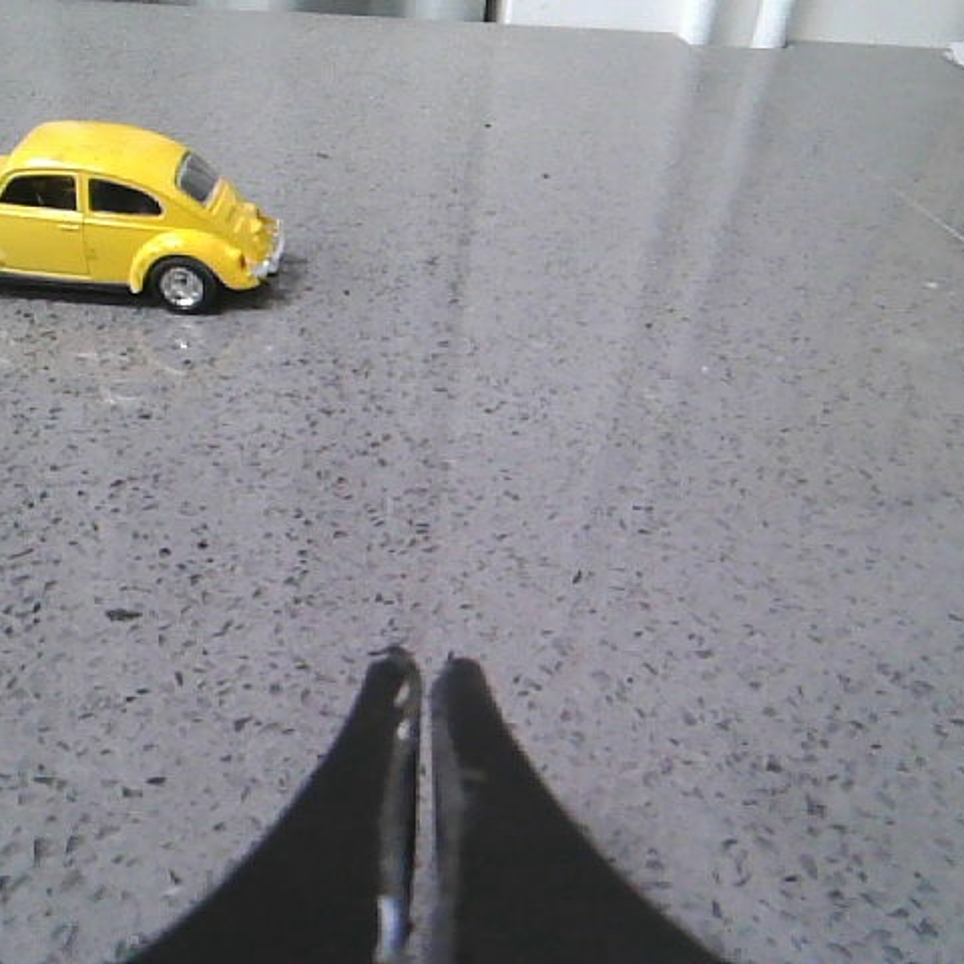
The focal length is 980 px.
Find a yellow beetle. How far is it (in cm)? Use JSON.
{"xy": [97, 201], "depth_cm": 26.7}
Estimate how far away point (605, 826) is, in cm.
15.7
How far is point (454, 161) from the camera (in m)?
0.401
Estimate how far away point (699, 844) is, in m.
0.156
